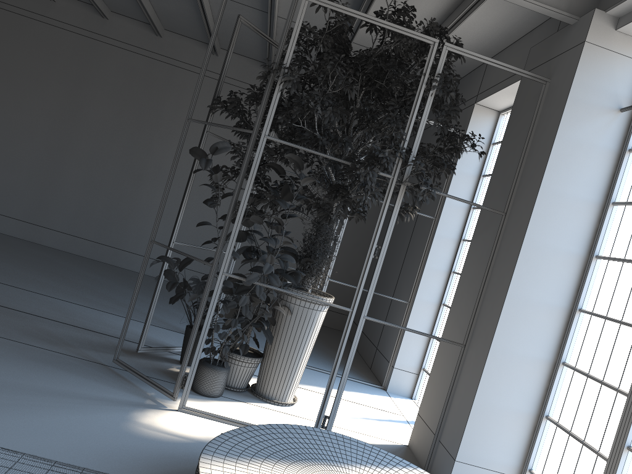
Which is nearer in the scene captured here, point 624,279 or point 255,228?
point 624,279

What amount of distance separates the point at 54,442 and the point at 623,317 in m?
3.69

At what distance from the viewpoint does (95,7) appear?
918 cm

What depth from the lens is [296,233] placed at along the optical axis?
1018cm

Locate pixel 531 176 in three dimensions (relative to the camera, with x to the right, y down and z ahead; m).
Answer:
(1.69, -0.48, 4.30)

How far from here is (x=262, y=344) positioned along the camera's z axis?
7.33 meters

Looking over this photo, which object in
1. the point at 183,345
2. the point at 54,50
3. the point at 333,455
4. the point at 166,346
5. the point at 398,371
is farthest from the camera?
the point at 54,50

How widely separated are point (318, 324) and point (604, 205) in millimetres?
2625

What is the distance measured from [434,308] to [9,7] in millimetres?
8807

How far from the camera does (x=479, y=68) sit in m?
7.04

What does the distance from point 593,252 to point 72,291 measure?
6045 millimetres

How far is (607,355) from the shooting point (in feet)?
12.1

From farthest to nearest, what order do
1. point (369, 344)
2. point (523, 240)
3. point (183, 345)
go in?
point (369, 344) > point (183, 345) > point (523, 240)

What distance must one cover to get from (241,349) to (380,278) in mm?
4348

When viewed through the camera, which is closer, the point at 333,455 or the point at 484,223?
the point at 333,455

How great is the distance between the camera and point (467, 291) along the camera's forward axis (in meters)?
4.84

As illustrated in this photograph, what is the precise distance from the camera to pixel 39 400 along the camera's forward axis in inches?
147

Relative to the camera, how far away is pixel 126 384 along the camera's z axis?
4.49m

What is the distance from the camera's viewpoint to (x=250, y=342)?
23.8 feet

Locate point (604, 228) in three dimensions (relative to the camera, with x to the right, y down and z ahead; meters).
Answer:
(2.17, -0.06, 4.11)

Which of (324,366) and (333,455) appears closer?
(333,455)

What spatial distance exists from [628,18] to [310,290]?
11.1 feet

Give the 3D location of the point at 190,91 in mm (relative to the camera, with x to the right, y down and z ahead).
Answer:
(-2270, -2627, 9892)
